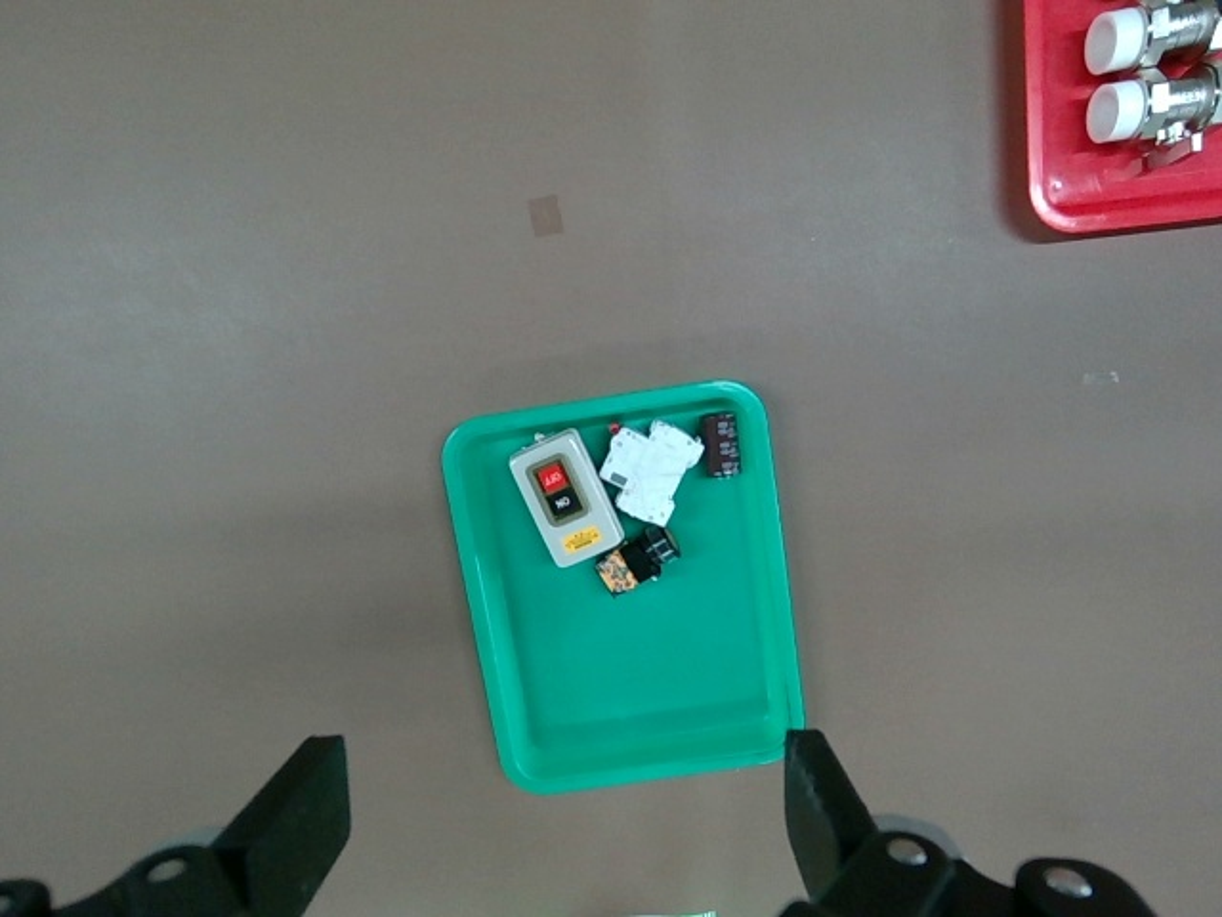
Report the depth value at the green tray near 669,679. [mm] No need to be exact. Use a full sentence.
The green tray near 669,679 appears at a camera distance of 651 mm.
the green tray near 669,679 how wide
[mm] No need to be exact. Use a full sentence.
Width-wise, the green tray near 669,679 comes in at 262 mm.
Looking at this photo, what's the depth of the plain red tray near 1089,186 (mm)? No need to be exact. Use a full sentence.
The distance between the camera and the plain red tray near 1089,186 comes out to 588 mm.
Taking depth into account, what's the distance between the green tray near 669,679 and the plain red tray near 1089,186 (mm)? No need to be exact. Use a full sentence.
Between the green tray near 669,679 and the plain red tray near 1089,186, the distance is 533 mm.
